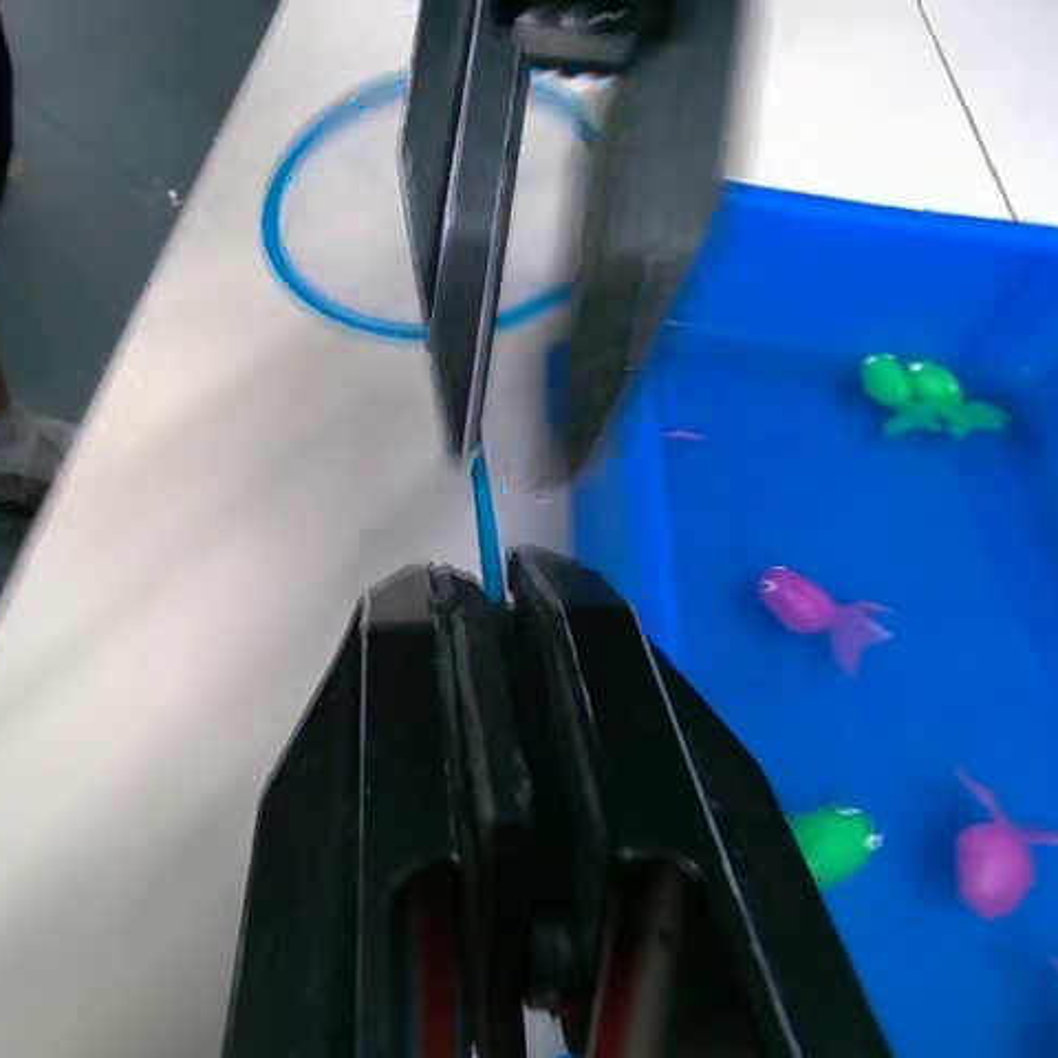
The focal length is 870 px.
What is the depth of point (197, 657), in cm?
24.7
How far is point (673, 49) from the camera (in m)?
0.10
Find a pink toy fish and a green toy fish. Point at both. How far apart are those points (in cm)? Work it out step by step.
Pink toy fish: pixel (799, 605), depth ≈ 24.2 cm
Green toy fish: pixel (922, 391), depth ≈ 29.7 cm
Difference across the image ≈ 9.5 cm
Depth difference = 29.7 − 24.2 = 5.5 cm
Total distance = √(difference across the image² + depth difference²) = √(9.5² + 5.5²) = 11.0 cm
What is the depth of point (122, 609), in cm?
25.2
